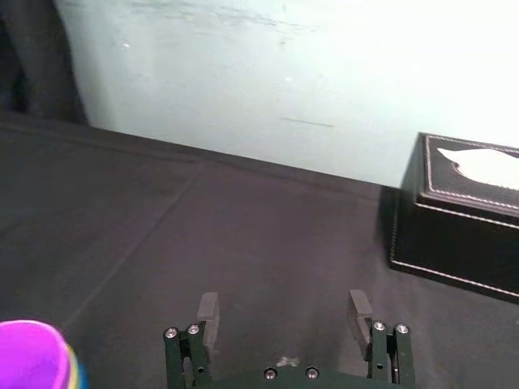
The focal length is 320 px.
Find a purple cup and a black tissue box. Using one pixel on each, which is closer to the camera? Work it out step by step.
Purple cup: at (35, 362), depth ≈ 17.0 cm
Black tissue box: at (455, 235), depth ≈ 27.5 cm
Depths: 17.0 < 27.5
Closer: purple cup
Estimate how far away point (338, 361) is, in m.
0.250
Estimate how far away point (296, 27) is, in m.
0.596
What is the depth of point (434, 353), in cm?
25.6
